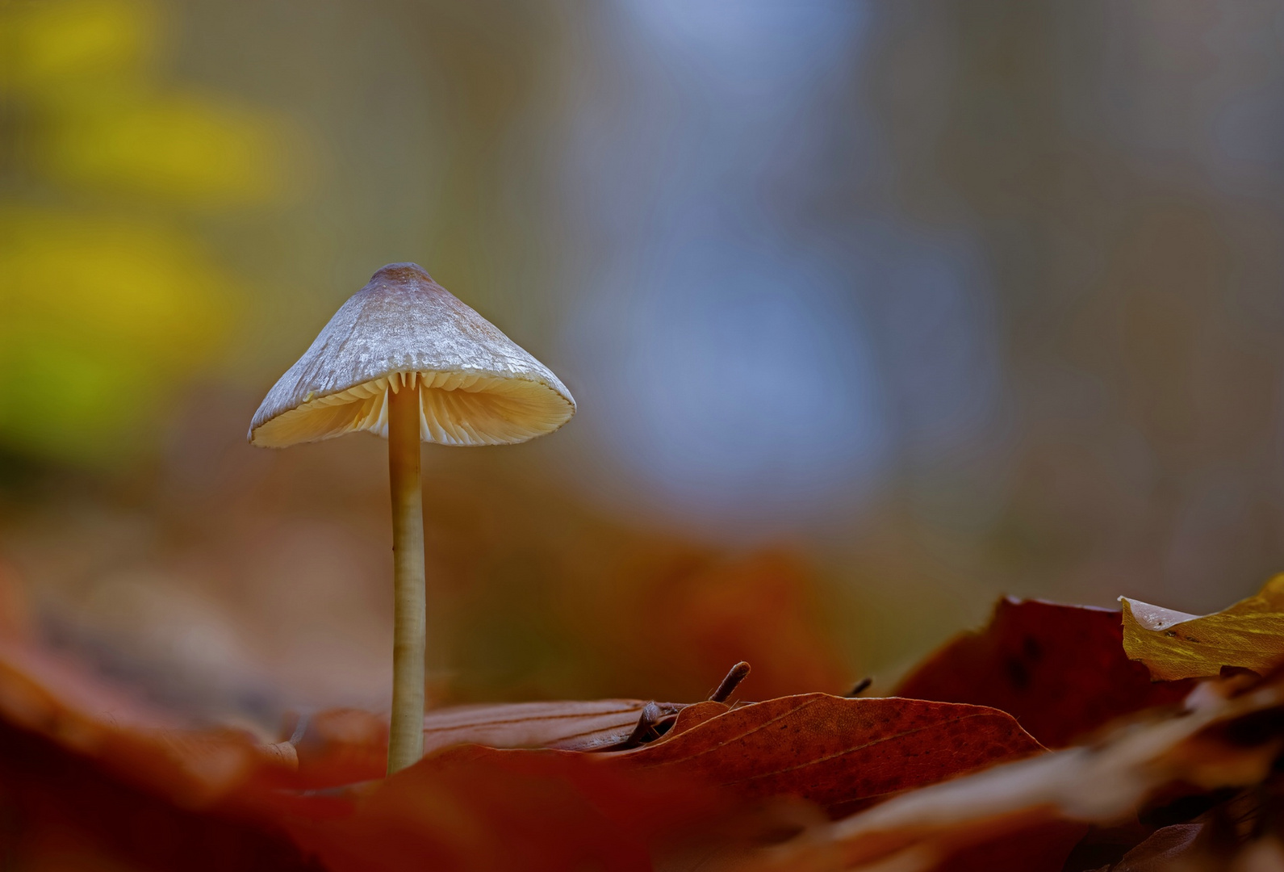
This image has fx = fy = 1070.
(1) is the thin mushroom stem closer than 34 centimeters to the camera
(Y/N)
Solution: Y.
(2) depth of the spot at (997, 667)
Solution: 14.3 centimeters.
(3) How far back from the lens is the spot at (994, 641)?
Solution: 14.3 centimeters.
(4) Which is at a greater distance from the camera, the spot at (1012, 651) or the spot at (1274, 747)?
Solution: The spot at (1012, 651).
